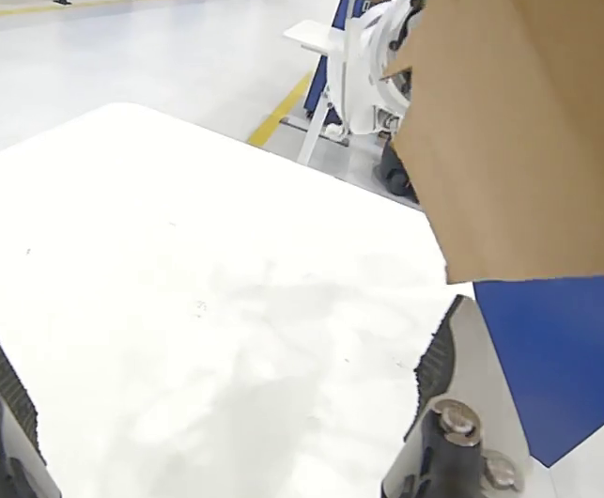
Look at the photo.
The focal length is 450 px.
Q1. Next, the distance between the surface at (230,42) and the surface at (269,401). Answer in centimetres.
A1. 477.0

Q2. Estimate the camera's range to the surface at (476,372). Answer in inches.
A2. 4.1

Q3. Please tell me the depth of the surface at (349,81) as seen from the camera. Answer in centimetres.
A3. 34.1

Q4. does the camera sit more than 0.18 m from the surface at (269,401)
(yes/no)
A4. yes

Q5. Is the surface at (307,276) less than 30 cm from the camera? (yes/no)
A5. no

